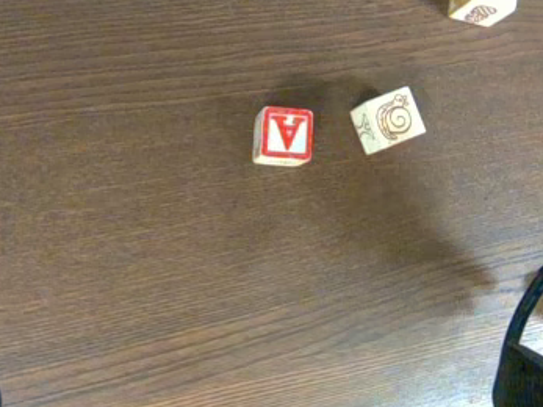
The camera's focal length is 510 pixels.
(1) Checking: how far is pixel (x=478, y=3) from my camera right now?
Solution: 0.324 metres
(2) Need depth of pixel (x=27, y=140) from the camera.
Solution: 0.294 metres
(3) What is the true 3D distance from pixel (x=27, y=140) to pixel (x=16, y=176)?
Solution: 0.022 metres
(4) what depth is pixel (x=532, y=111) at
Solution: 0.360 metres
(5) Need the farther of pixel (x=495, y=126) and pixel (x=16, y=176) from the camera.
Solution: Pixel (x=495, y=126)
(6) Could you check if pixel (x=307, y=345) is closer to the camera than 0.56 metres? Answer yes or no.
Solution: Yes
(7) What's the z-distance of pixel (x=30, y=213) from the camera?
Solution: 0.293 metres
